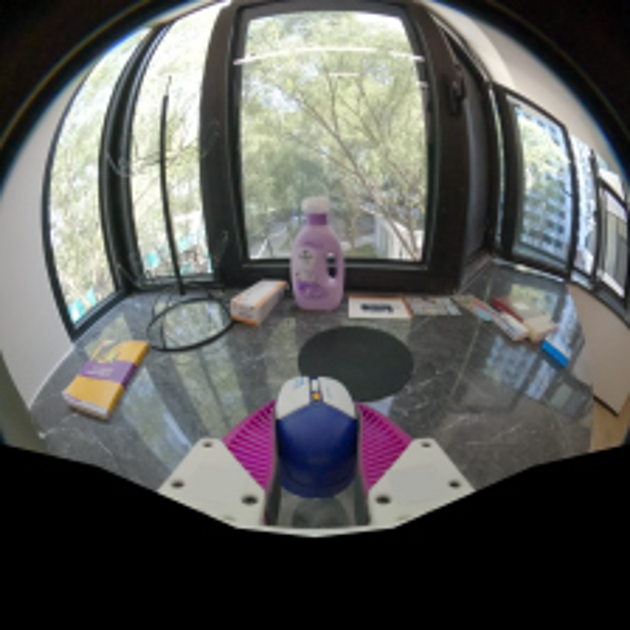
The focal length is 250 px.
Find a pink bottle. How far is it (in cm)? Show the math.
Location: (313, 288)
Edges: (293, 253), (341, 253)
Span in pixels = 341 - 293 = 48 px
Real span ~ 11.2 cm
Distance = focal length * real span / span in pixels = 250 * 11.2 / 48 = 58.3 cm
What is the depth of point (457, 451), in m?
0.259
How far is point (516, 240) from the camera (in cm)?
95.8
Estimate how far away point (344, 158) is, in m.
0.568
